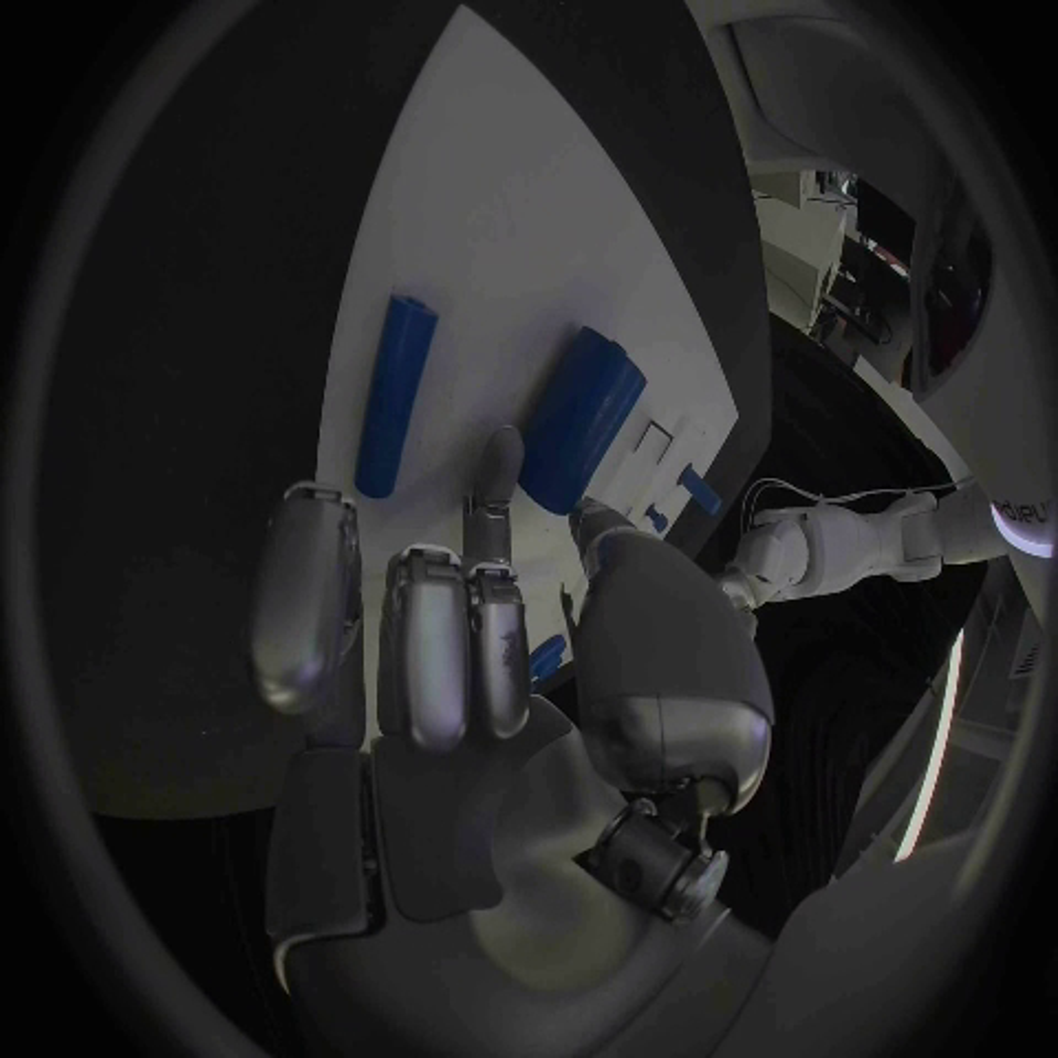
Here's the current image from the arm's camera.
deeper of the thicker blue bar at <580, 417> and the thinner bar at <397, 395>: the thicker blue bar
point-to-point distance the thicker blue bar at <580, 417>–the thinner bar at <397, 395>: 6.5 cm
the thinner bar at <397, 395> end-to-end length: 4.9 cm
